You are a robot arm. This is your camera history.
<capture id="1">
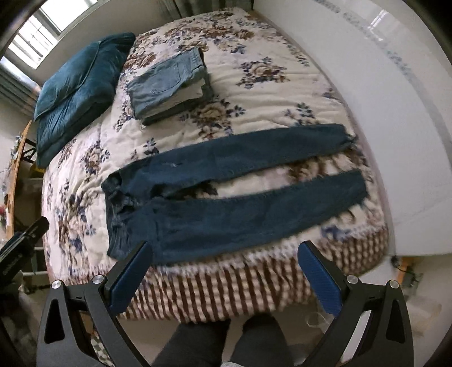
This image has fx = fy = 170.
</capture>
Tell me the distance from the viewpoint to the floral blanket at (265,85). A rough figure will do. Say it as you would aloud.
Five hundred sixty-nine millimetres
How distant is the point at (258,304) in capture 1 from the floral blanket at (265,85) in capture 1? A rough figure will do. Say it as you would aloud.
Seven hundred forty-eight millimetres
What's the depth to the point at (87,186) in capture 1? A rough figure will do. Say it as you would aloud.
Five hundred eighty-four millimetres
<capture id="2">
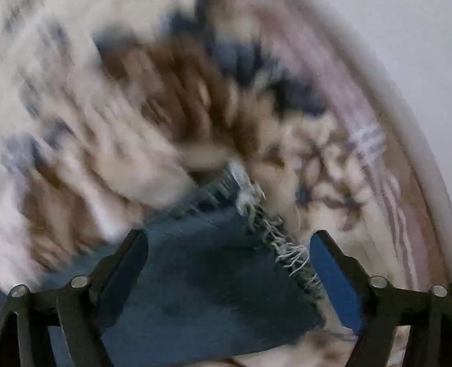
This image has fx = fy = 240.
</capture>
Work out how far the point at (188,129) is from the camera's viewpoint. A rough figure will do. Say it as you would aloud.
One hundred sixty-seven millimetres
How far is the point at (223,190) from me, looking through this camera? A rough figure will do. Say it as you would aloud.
One hundred fifty-five millimetres
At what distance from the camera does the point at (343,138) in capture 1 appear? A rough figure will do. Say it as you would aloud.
Four hundred seventy-seven millimetres
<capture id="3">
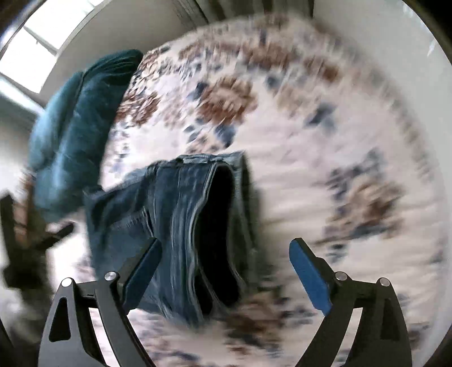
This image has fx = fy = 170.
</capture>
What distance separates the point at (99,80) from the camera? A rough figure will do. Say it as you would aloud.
Four hundred seventy-one millimetres
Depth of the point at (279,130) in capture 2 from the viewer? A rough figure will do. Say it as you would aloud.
One hundred fifty-eight millimetres
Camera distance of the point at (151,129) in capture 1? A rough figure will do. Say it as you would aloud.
Five hundred ninety-seven millimetres
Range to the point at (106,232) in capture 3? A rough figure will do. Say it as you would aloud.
Two hundred twenty-five millimetres
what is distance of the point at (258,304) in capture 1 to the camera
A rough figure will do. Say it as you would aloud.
Four hundred eight millimetres
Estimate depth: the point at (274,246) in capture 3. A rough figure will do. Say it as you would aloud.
Two hundred thirty-nine millimetres
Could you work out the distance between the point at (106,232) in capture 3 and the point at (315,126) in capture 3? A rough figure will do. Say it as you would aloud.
Three hundred ninety-two millimetres
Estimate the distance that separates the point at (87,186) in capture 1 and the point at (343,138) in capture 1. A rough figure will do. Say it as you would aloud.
One thousand nineteen millimetres
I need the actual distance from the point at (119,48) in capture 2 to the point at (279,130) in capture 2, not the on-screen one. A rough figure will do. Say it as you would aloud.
One hundred fifty-six millimetres
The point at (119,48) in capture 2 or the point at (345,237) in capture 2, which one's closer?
The point at (345,237) in capture 2
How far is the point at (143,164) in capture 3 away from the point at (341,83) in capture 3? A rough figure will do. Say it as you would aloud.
Four hundred eighty-eight millimetres
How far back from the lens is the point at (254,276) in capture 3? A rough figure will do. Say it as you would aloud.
Two hundred thirty-five millimetres
